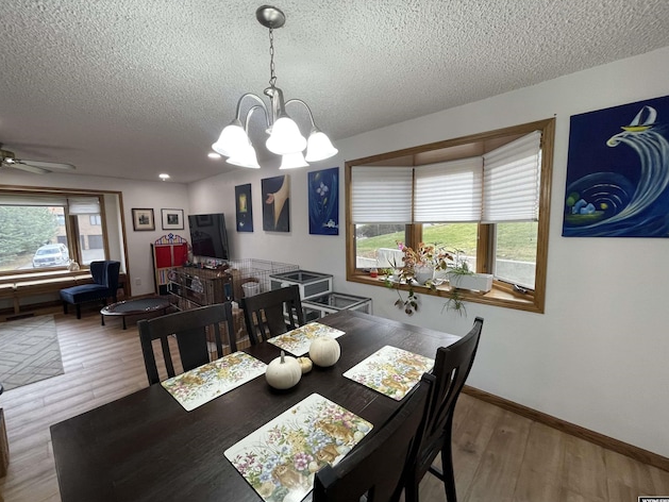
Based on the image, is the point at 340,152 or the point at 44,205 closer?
the point at 340,152

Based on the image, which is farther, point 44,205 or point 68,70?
point 44,205

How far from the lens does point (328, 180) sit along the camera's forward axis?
118 inches

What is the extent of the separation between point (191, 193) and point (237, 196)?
1.87 meters

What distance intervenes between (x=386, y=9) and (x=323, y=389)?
164 cm

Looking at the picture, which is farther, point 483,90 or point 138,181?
point 138,181

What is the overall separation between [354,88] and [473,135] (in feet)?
3.22

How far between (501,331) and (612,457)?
88 cm

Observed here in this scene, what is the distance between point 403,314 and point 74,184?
5532 millimetres

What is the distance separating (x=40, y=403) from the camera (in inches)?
89.3

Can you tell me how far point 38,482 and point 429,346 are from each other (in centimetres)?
236

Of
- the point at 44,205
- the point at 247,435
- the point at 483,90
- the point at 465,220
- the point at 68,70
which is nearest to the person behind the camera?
the point at 247,435

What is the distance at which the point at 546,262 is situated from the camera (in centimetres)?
184

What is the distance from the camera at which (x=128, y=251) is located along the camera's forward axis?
5.03 m

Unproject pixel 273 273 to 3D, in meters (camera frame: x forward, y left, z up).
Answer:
(3.58, 0.79, -0.30)

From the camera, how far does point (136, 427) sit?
36.0 inches

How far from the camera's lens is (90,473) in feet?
2.42

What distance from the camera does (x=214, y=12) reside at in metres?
1.16

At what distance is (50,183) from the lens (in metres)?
4.31

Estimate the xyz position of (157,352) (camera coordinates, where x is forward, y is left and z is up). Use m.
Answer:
(3.18, 2.05, -1.18)

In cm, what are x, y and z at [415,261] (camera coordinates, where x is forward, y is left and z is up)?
(253, -76, -9)

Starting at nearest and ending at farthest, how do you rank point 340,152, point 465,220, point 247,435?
point 247,435
point 465,220
point 340,152

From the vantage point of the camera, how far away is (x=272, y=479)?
730mm
